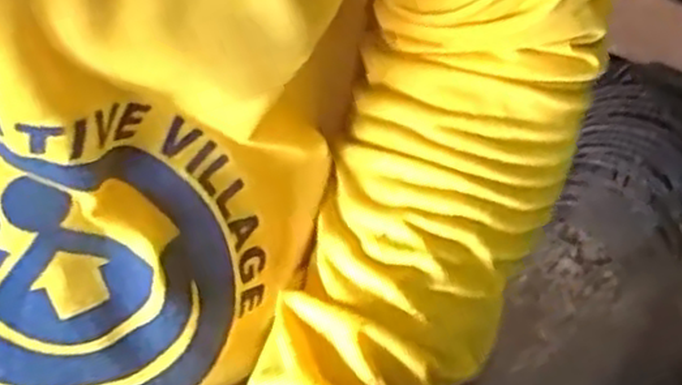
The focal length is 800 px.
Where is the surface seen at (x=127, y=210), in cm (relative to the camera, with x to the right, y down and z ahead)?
(-7.0, 0.5, 27.1)

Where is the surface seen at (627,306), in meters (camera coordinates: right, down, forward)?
(0.468, 0.182, 1.301)

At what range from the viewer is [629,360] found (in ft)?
4.18

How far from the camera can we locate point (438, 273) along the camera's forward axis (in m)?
0.29

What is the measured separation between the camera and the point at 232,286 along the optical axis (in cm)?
30.5

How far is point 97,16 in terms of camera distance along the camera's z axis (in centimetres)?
19.1

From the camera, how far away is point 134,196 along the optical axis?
0.897ft

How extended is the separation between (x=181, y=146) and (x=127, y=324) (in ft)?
0.22

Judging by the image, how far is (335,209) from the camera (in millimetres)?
326

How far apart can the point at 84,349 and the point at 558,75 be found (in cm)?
19.9

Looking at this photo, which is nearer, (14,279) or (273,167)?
(14,279)

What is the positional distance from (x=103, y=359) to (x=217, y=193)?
2.80 inches

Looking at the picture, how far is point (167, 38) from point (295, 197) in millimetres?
123

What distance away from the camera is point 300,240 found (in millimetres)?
326

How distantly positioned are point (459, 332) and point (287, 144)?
3.70 inches

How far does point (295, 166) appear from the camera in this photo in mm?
310

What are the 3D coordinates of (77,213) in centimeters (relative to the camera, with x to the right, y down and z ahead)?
(-8.6, 0.6, 26.9)

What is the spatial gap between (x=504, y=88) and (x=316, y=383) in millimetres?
126

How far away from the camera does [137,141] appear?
0.26m
